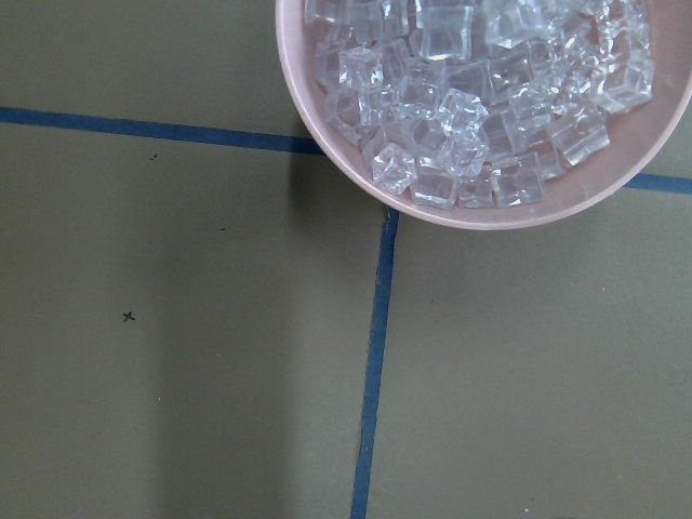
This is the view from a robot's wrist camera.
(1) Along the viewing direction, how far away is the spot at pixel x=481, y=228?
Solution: 23.6 centimetres.
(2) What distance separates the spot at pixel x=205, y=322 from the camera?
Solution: 33.6 centimetres.
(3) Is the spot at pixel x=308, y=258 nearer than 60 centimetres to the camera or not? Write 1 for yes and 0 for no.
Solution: 1
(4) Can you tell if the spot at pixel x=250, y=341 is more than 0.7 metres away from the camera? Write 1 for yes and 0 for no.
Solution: 0
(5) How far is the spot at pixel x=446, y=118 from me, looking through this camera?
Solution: 26.9 centimetres.
